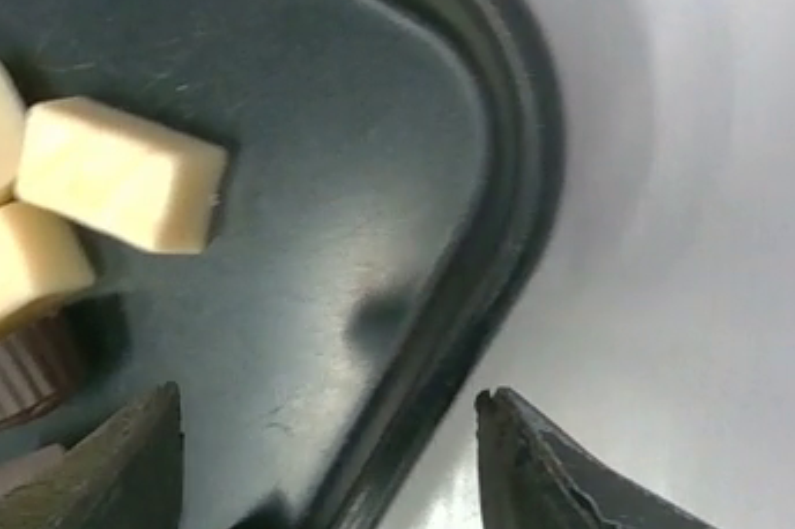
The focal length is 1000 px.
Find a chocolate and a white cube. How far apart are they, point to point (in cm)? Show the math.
Chocolate: pixel (12, 382), depth ≈ 19.0 cm
White cube: pixel (121, 174), depth ≈ 17.8 cm
Offset in the image plane ≈ 4.5 cm
Depth offset = 19.0 - 17.8 = 1.2 cm
Straight-line distance = √(offset in the image plane² + depth offset²) = √(4.5² + 1.2²) = 4.7 cm
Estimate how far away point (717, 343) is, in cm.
15.6
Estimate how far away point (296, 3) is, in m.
0.175
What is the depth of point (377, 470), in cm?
17.1
